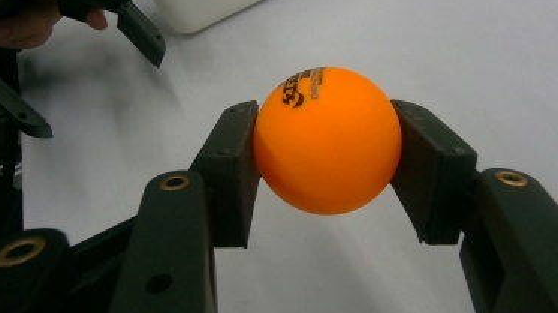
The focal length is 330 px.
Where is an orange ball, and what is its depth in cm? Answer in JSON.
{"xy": [328, 134], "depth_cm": 8.2}
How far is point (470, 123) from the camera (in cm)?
18.9
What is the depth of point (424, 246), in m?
0.15
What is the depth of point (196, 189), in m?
0.07
